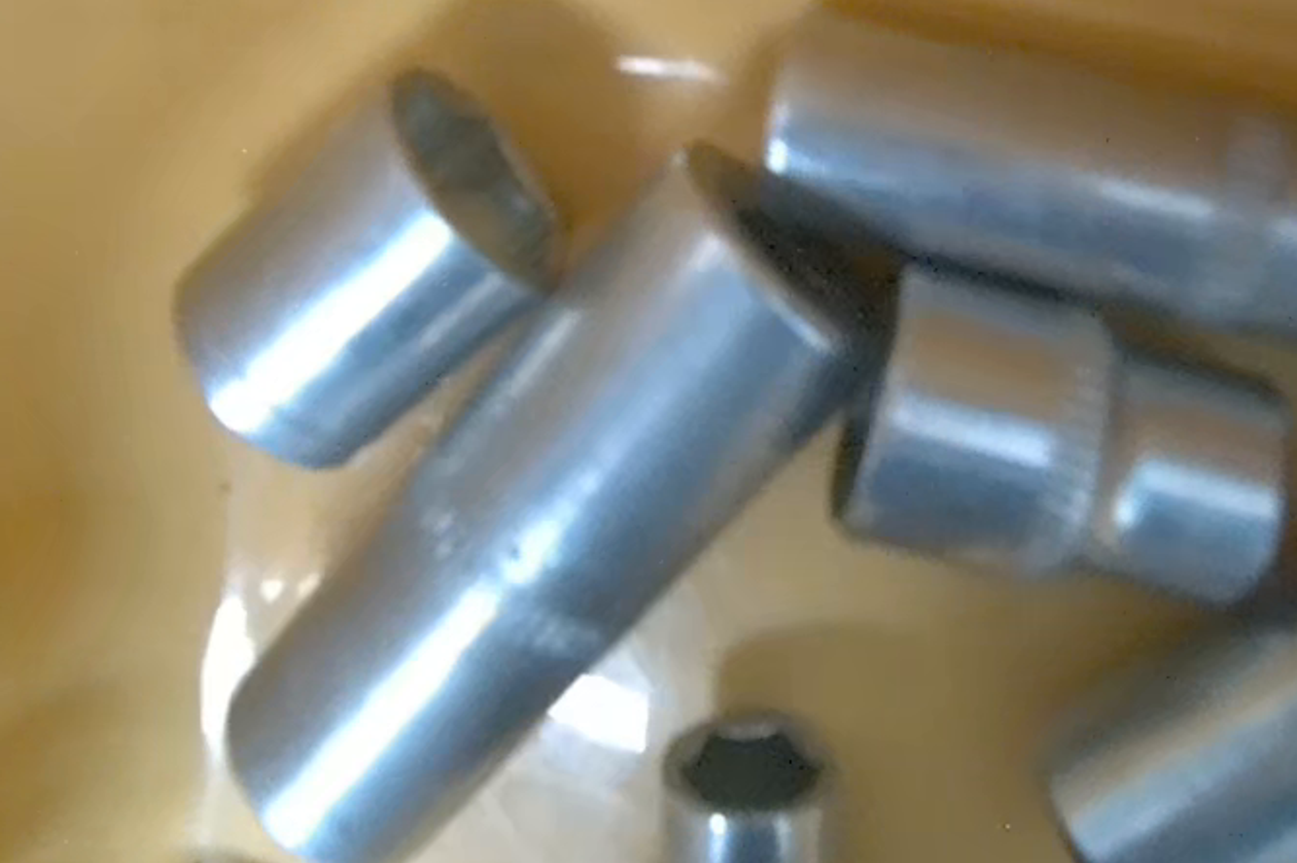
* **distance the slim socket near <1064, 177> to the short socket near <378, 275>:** 0.04 meters.
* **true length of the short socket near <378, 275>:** 0.02 meters.
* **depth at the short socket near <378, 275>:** 0.08 meters.
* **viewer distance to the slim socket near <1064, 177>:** 0.07 meters.
